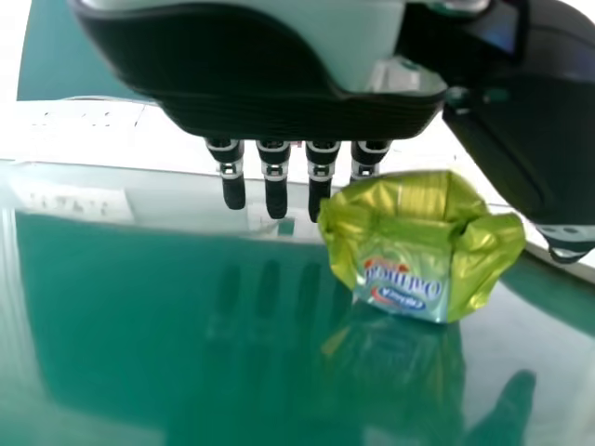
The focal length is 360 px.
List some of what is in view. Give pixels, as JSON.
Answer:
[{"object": "biscuit packet", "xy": [405, 246]}]

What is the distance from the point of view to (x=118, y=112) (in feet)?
1.352
